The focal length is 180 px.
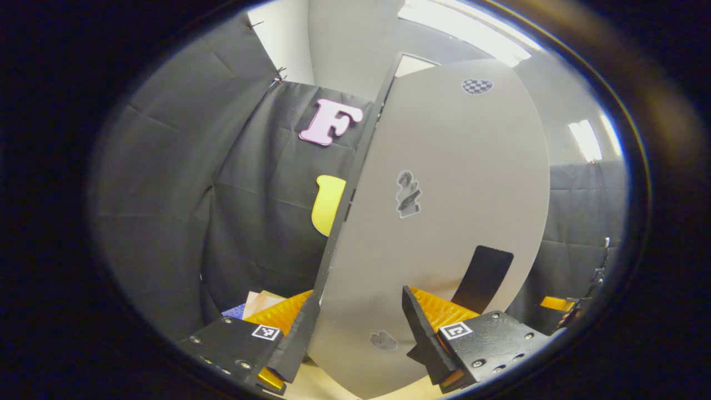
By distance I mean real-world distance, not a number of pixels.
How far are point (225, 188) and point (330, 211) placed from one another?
601mm

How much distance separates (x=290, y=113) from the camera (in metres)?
0.856

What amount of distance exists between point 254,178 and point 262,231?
318 mm

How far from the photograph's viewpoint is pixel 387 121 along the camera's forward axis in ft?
0.942

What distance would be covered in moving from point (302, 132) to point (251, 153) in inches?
12.11

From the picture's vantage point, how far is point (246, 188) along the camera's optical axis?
2.584 feet

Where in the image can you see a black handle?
(483, 278)

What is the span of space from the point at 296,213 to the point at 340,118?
66.1cm

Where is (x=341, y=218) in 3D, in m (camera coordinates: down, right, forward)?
(0.031, -0.025, 0.301)

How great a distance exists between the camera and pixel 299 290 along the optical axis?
85.2 cm

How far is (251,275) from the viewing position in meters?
0.782

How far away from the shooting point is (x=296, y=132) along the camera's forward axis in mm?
862

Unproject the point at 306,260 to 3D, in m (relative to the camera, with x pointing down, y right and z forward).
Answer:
(0.352, -0.260, 0.864)

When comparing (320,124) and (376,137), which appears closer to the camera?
(376,137)

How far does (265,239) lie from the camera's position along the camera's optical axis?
0.811 metres

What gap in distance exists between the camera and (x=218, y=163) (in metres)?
0.696

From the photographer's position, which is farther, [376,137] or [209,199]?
[209,199]
